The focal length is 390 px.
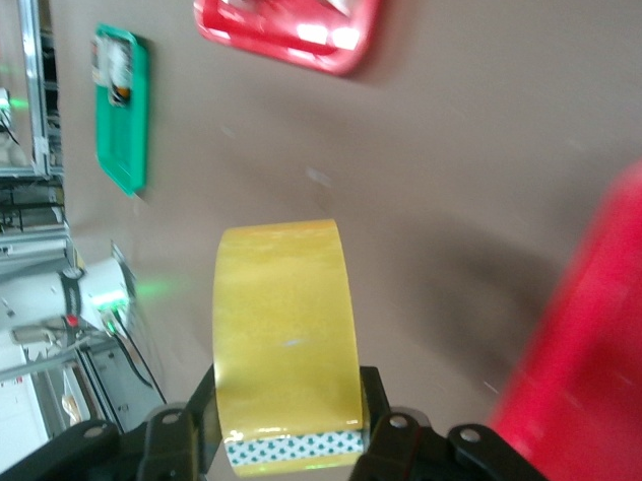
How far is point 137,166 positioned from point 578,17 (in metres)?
0.815

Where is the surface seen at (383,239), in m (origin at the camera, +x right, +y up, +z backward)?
(0.063, 0.000, -0.398)

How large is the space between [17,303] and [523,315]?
1091 mm

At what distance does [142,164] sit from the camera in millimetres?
847

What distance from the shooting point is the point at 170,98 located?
28.27 inches

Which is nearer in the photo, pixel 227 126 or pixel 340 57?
pixel 340 57

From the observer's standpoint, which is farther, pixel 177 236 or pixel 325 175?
pixel 177 236

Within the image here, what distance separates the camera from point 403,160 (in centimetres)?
36.7

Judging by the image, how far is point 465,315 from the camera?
1.119 ft

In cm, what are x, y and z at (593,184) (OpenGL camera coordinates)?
(18.2, 3.8, -25.9)

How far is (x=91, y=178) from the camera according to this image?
46.60 inches

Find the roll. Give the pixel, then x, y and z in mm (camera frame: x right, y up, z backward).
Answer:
(284, 323), at (-13, -30, -140)

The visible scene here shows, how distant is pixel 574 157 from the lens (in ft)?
0.871

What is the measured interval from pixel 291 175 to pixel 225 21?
0.250 metres

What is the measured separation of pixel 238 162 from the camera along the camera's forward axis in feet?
1.895

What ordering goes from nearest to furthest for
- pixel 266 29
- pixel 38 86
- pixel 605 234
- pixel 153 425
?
pixel 153 425 → pixel 605 234 → pixel 266 29 → pixel 38 86

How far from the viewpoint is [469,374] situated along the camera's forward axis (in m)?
0.345

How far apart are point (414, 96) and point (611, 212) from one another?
0.185m
